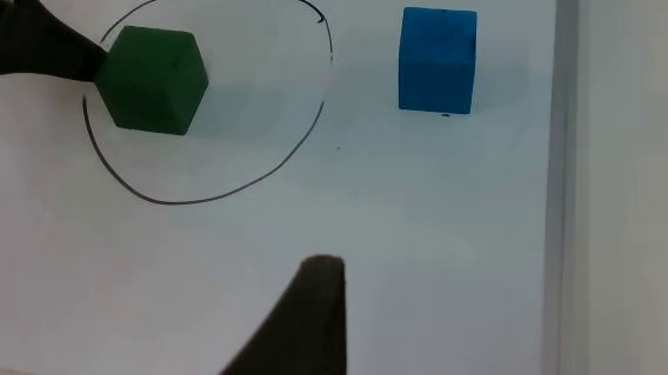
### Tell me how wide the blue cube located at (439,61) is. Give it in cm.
Probably around 4.8 cm.

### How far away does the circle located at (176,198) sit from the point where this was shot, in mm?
About 446 mm.

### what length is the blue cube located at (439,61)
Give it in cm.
That's around 6.9 cm.

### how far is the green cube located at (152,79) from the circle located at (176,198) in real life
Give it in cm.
Close to 7.5 cm.

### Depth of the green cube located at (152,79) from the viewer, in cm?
The green cube located at (152,79) sits about 44.3 cm away.

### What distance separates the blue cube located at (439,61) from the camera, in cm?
That's 44.3 cm.

